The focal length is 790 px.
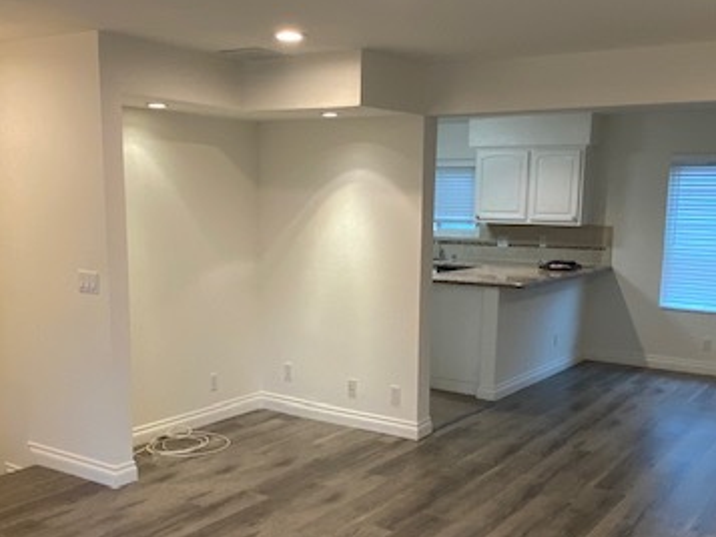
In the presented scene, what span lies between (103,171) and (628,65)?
2.87 meters

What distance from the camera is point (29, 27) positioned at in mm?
4076

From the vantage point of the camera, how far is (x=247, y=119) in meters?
5.74

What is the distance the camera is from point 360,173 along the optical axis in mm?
5483

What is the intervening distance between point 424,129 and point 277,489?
2.46 metres

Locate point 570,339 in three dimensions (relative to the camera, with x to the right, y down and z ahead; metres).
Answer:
(2.13, 0.72, 7.85)

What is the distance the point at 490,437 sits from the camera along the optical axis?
5439mm

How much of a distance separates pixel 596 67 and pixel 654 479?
2432mm

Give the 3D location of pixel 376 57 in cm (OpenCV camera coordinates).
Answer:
(11, -122, 467)

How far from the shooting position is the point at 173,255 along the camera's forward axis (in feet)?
17.5

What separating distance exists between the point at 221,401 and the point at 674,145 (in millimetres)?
4892

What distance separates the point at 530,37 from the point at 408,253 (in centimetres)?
171

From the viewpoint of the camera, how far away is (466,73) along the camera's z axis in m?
4.98

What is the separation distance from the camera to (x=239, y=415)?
5909mm

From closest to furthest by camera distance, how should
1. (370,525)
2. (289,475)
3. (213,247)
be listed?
(370,525)
(289,475)
(213,247)

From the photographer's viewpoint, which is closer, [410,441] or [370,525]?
[370,525]

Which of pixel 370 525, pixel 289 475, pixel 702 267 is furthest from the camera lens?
pixel 702 267

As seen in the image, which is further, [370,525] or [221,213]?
[221,213]

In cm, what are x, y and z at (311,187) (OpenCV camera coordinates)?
(-33, -57, 570)

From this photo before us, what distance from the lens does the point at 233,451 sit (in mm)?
5056

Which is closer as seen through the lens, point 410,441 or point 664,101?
point 664,101

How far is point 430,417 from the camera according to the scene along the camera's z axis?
224 inches

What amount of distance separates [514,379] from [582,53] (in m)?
3.15
